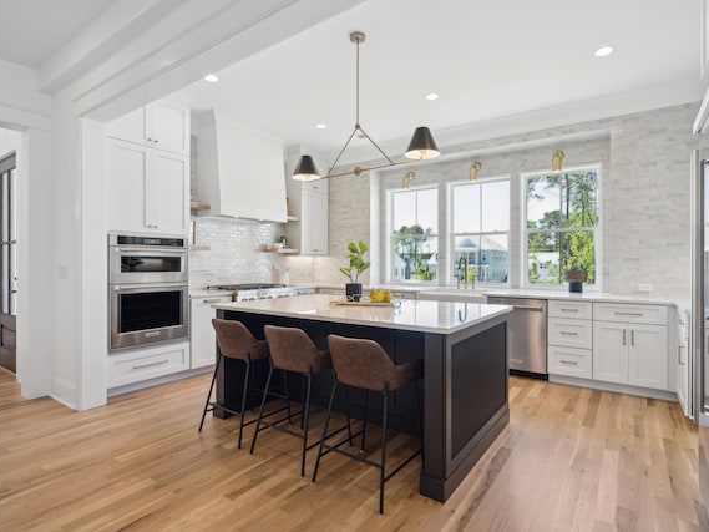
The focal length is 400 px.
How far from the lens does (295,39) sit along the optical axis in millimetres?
3239

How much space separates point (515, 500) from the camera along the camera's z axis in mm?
2113

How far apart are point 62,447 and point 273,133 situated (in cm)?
430

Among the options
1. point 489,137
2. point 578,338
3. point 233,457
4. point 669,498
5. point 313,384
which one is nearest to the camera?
point 669,498

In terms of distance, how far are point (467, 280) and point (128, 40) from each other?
4.62 m

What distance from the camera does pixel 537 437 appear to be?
2.86 meters

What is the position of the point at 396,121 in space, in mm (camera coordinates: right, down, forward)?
(551, -1851, 5099)

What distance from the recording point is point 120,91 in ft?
10.3

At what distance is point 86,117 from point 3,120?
72cm

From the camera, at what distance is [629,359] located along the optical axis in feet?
12.3

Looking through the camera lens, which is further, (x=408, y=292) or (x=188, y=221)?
(x=408, y=292)

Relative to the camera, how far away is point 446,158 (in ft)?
18.6

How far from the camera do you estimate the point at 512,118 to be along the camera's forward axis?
4.84 meters

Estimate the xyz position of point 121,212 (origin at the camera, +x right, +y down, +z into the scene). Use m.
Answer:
(-2.22, -0.51, 3.92)

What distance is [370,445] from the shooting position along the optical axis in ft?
9.07

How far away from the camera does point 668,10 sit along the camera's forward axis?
2770 mm

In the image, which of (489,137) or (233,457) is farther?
(489,137)

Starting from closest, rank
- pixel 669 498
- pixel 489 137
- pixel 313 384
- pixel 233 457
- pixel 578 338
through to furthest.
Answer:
pixel 669 498 < pixel 233 457 < pixel 313 384 < pixel 578 338 < pixel 489 137

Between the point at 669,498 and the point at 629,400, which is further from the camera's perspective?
the point at 629,400

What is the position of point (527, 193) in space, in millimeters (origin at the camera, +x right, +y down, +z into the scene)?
(2311, -961, 5223)

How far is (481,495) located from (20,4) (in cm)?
429

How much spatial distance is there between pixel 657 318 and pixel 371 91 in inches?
140

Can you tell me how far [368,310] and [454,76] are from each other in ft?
8.25
